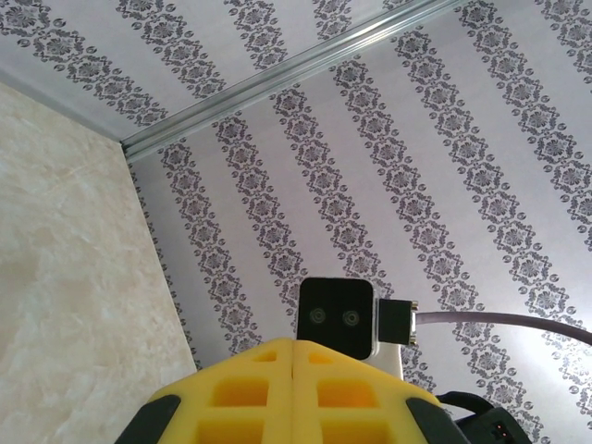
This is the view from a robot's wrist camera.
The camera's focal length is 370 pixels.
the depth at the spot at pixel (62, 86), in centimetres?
56.5 cm

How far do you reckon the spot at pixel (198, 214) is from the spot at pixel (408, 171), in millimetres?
429 mm

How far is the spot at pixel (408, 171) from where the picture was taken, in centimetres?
69.4 cm

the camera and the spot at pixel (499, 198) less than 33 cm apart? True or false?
false

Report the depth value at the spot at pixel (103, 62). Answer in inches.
22.0 in

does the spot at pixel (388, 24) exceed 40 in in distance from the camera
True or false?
false

